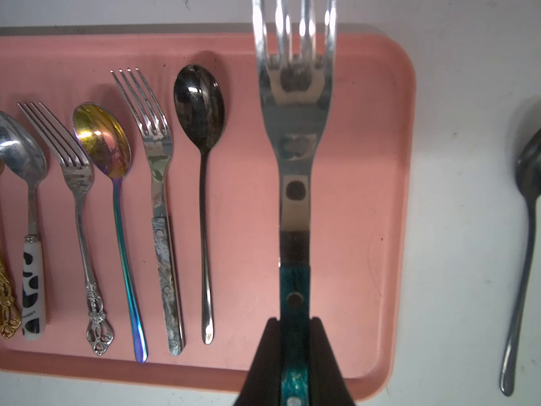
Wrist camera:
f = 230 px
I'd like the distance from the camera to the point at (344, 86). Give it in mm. Looks like 168 millimeters.
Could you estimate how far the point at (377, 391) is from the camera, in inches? 7.5 inches or so.
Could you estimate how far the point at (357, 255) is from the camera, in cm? About 18.3 centimeters from the camera.
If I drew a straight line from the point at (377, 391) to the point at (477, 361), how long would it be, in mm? 89 millimeters
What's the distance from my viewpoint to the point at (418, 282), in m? Approximately 0.179 meters.
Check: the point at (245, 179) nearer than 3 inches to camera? no
